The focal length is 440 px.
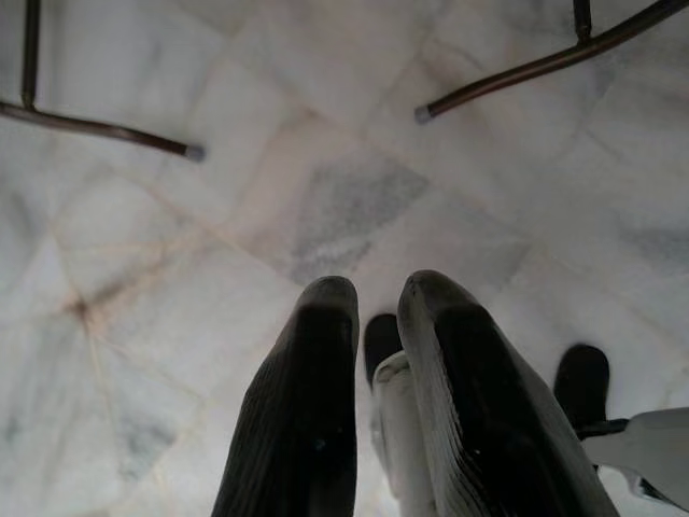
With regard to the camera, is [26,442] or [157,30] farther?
[157,30]

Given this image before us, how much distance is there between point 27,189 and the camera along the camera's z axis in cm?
72.9

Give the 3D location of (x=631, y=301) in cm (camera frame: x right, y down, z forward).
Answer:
(40.2, 5.9, 62.6)

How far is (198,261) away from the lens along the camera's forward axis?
27.04 inches

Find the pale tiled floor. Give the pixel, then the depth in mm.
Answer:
(215, 215), 691 mm

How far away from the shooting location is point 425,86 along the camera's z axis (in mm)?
685

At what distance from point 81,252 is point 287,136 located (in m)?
0.379

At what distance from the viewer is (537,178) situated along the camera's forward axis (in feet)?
2.150

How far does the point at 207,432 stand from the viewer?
65.9 centimetres

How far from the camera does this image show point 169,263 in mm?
690

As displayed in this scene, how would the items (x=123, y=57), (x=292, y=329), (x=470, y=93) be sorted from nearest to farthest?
(x=292, y=329), (x=470, y=93), (x=123, y=57)

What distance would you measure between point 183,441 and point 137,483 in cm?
9.3

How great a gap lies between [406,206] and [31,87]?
1.822 feet

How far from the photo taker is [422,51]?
693 mm

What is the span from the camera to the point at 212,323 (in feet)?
2.219

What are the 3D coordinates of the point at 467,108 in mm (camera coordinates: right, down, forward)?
(182, -232, 675)

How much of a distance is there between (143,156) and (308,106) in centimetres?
28.1

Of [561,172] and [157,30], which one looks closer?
[561,172]
